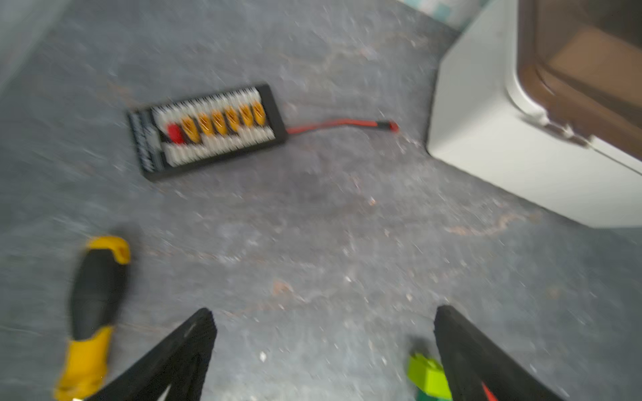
[request] Say whether the arm needs to shift left or right to align with the connector board at (209, 130).
[reply] left
[request] How far is the connector board at (209, 130) in front of your fingers, counting only the direction they point, in mm? Just the number.
[reply] 173
